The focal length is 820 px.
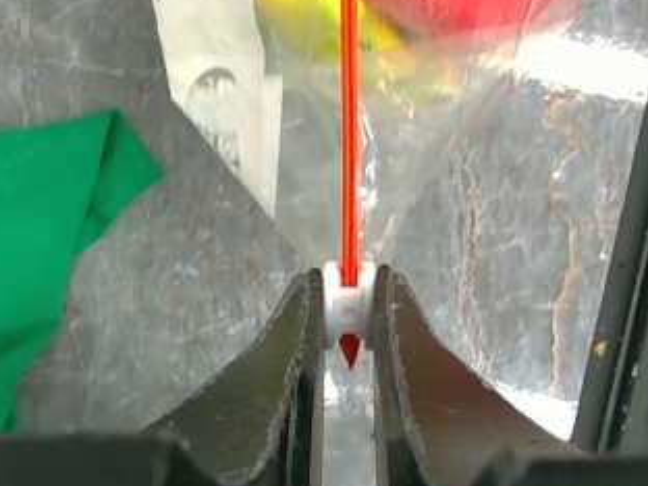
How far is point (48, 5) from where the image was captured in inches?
13.73

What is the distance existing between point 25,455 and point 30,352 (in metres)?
0.31

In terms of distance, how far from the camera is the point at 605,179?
13.64 inches

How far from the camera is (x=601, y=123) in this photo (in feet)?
1.13

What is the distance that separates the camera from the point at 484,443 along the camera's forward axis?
80mm

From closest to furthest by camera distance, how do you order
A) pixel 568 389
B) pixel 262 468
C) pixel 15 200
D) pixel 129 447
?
pixel 129 447 < pixel 262 468 < pixel 15 200 < pixel 568 389

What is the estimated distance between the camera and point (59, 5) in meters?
0.35

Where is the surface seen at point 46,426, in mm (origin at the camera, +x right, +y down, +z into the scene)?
(-119, 79, 362)

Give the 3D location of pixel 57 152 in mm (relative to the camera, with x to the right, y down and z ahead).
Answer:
(-108, -37, 335)

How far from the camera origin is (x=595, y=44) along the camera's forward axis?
342 mm

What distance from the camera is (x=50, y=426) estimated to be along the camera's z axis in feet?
1.19

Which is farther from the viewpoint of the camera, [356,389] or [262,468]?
[356,389]

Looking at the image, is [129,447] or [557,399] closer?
[129,447]

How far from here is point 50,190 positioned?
333 millimetres

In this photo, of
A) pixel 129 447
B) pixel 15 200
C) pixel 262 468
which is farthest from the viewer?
pixel 15 200

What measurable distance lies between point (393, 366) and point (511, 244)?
255 mm

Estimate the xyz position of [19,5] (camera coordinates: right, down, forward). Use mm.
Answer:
(-131, -102, 349)

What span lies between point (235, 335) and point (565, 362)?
143 millimetres

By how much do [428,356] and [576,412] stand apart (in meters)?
0.27

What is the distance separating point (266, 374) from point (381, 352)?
2.9 centimetres

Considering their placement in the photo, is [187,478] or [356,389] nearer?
[187,478]

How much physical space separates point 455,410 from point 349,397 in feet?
0.89

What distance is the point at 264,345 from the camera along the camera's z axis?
11.1 cm
